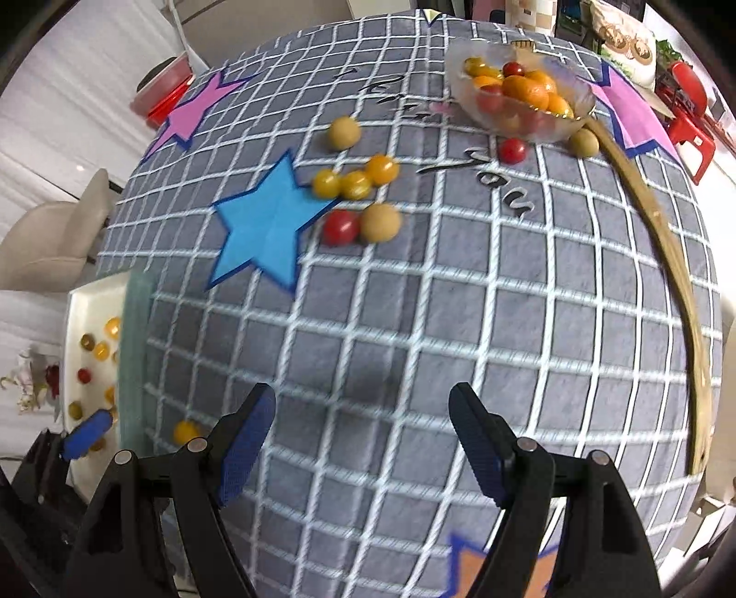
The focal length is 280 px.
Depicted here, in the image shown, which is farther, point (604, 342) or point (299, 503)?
point (299, 503)

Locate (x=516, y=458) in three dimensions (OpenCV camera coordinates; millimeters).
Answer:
(44, 41, 64)

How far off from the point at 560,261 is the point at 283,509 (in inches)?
9.47

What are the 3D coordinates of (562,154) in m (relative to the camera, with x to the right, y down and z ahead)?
(0.159, -0.126, 0.155)

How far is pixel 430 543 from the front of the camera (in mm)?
126

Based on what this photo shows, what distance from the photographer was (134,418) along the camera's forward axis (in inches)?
7.13

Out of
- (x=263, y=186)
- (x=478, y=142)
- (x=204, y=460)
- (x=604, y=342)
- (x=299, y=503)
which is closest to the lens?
(x=204, y=460)

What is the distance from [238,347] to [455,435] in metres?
0.150

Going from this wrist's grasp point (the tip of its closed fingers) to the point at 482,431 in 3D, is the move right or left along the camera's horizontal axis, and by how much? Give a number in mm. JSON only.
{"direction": "right", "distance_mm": 36}

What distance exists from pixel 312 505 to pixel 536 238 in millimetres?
220

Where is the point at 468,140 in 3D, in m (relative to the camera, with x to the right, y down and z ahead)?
(0.081, -0.131, 0.175)

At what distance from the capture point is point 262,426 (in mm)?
95

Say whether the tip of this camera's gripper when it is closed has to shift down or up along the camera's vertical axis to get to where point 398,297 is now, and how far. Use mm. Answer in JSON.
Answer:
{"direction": "up", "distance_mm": 46}

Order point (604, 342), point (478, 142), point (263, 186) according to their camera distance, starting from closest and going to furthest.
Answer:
point (604, 342) < point (478, 142) < point (263, 186)

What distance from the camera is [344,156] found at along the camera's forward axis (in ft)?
0.643

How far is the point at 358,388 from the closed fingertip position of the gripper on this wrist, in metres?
0.029

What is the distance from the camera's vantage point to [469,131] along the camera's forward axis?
0.176 metres

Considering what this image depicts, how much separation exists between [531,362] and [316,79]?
1.116 feet

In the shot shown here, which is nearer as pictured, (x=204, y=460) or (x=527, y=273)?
(x=204, y=460)

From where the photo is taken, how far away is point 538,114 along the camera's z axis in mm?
119

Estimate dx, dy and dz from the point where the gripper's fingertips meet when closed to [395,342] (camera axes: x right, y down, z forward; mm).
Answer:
(18, -20, 29)

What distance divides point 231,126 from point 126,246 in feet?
0.643

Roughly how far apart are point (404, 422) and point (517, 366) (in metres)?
0.071

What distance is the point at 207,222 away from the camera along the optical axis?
21.8 cm

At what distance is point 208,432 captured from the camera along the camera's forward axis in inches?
6.90

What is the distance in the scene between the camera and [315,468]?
0.153m
